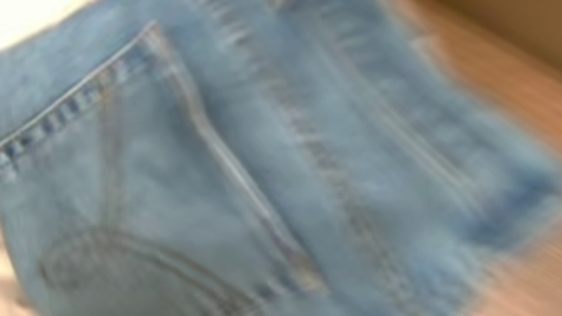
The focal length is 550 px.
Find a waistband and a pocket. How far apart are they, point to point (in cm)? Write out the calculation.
Waistband: at (10, 84), depth ~ 24.9 cm
Pocket: at (157, 251), depth ~ 24.5 cm
Difference across the image ~ 10.2 cm
Depth difference = 24.9 - 24.5 = 0.4 cm
Straight-line distance = sqrt(difference across the image**2 + depth difference**2) = sqrt(10.2**2 + 0.4**2) = 10.2 cm
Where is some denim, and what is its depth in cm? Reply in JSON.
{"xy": [258, 182], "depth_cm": 25.0}
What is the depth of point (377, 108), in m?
0.255
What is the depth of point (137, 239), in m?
0.246
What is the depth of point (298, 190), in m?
0.249
